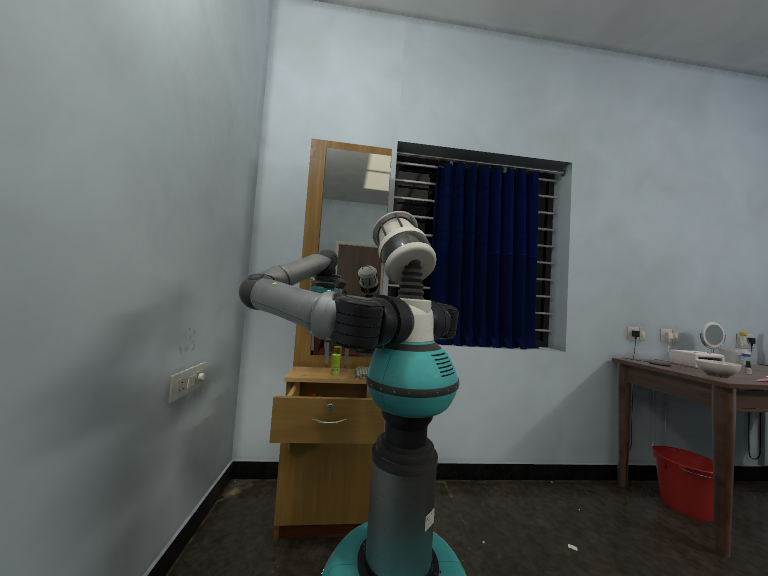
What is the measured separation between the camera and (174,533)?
3.553ft

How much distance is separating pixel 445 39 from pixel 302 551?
279.7cm

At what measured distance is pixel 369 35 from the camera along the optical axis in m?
1.778

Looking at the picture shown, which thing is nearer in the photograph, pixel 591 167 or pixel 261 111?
pixel 261 111

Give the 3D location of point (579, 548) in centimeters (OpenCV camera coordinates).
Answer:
(85.2, 113.6, 126.5)

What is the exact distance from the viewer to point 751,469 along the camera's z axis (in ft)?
6.288

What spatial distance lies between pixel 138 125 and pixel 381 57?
154.6 cm

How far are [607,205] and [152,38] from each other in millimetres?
2377

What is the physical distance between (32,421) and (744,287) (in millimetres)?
3462

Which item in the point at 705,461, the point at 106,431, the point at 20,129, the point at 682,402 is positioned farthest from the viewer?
the point at 682,402

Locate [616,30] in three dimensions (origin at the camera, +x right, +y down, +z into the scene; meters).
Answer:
(1.451, -1.607, 1.810)

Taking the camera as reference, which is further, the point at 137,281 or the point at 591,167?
the point at 591,167

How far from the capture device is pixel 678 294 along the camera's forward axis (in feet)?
6.322

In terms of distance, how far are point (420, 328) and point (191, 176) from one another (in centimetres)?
97.8

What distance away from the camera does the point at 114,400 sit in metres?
0.758

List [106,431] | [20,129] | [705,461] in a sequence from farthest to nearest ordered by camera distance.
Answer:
[705,461], [106,431], [20,129]

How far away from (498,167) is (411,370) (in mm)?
1730

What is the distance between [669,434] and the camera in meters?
1.877

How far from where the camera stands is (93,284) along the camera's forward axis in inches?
26.49

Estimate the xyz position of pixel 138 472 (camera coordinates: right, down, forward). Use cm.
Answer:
(-73.4, 55.1, 86.7)

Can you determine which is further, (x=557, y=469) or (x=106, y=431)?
(x=557, y=469)

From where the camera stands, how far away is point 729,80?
6.698 feet

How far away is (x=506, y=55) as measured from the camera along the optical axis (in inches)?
73.59
